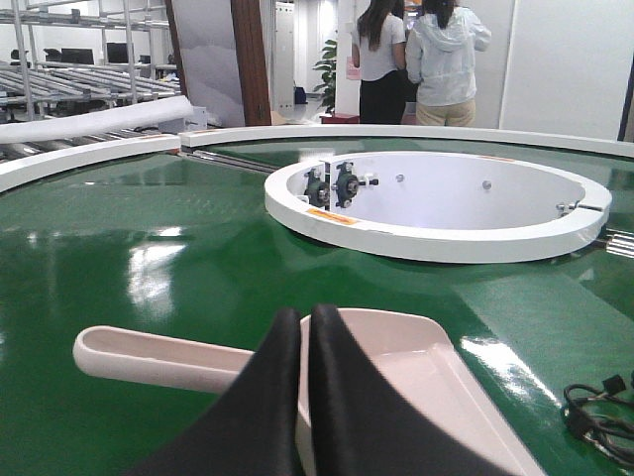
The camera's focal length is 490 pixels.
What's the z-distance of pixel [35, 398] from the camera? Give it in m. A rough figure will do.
0.38 meters
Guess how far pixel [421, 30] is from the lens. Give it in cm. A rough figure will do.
278 centimeters
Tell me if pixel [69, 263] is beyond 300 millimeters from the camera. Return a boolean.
true
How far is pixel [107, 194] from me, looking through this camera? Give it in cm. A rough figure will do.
91 centimeters
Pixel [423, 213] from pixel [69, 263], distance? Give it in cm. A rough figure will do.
79 centimeters
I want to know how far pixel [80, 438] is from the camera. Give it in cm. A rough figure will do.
34 centimeters
